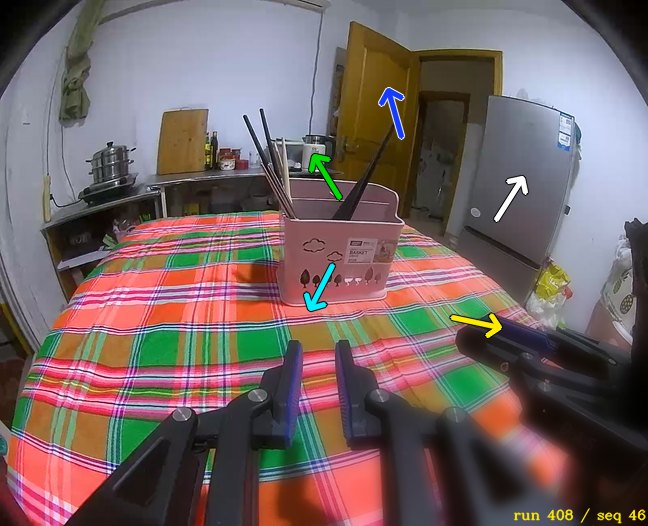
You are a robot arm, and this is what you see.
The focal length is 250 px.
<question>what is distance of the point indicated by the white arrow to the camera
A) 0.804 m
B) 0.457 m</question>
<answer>A) 0.804 m</answer>
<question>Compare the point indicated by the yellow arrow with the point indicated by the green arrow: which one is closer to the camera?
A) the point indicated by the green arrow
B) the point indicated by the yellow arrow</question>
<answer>B) the point indicated by the yellow arrow</answer>
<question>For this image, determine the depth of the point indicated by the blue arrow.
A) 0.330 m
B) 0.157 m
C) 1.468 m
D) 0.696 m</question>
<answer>C) 1.468 m</answer>
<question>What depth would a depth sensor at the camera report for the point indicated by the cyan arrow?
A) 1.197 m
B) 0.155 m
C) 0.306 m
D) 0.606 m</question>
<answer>C) 0.306 m</answer>
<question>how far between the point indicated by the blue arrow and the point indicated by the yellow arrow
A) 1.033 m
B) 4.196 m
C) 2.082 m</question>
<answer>C) 2.082 m</answer>
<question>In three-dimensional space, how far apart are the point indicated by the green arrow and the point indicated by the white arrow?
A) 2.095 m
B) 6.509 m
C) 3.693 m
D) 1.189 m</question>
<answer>D) 1.189 m</answer>
